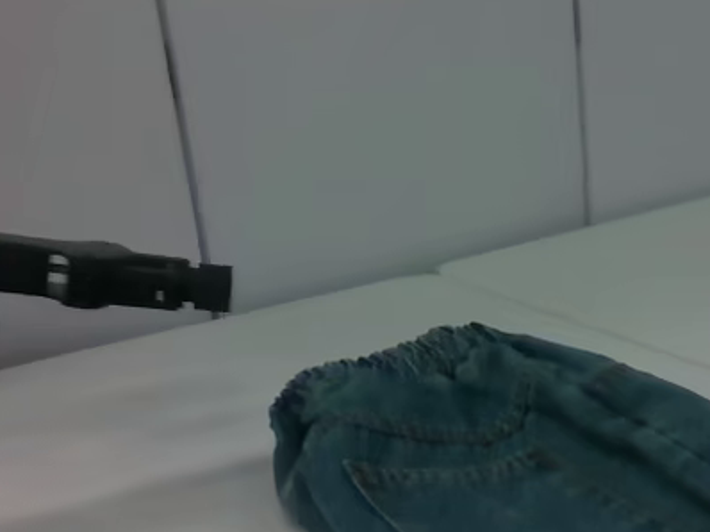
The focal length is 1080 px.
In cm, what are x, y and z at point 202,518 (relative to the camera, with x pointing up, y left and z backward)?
(-12.5, 7.5, -54.5)

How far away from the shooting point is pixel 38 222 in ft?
2.778

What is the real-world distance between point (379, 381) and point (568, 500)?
0.139 metres

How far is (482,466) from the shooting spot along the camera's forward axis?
1.720 feet

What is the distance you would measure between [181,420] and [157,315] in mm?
229

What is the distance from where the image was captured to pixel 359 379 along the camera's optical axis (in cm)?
58.3

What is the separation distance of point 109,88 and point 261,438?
0.342m

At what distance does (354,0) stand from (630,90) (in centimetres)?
30.3

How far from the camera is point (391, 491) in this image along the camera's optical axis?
0.507 m

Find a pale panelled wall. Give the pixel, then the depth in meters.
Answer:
[389,54], 0.930 meters

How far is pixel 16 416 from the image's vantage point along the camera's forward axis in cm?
72.6

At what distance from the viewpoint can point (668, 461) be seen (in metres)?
0.486

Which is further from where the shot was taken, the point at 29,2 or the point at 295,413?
the point at 29,2

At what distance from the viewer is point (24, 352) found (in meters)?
0.860

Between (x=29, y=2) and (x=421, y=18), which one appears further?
(x=421, y=18)

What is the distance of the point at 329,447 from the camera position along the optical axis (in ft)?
1.749

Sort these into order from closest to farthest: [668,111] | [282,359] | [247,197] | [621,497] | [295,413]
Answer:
[621,497] < [295,413] < [282,359] < [247,197] < [668,111]

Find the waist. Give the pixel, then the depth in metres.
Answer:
(389, 372), 0.596 metres

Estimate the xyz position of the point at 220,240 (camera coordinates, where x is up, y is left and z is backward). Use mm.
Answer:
(21, 111, -905)
